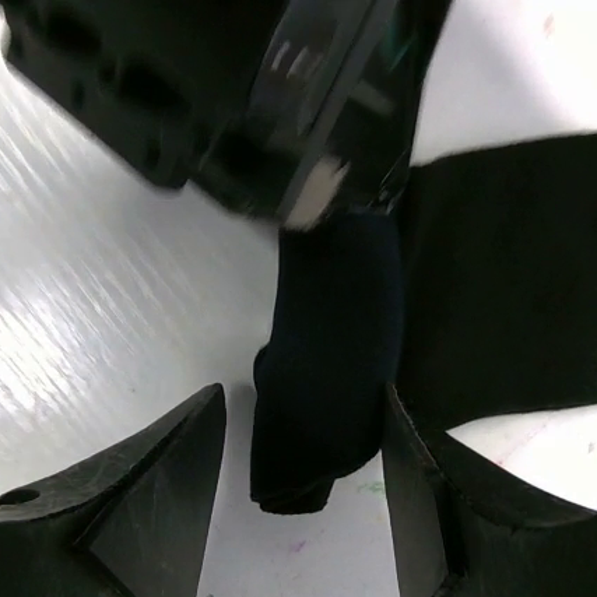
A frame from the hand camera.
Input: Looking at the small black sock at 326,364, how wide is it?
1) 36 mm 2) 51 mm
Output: 1) 36 mm
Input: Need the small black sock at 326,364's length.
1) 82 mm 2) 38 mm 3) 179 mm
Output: 1) 82 mm
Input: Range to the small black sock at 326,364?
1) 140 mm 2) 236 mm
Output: 1) 140 mm
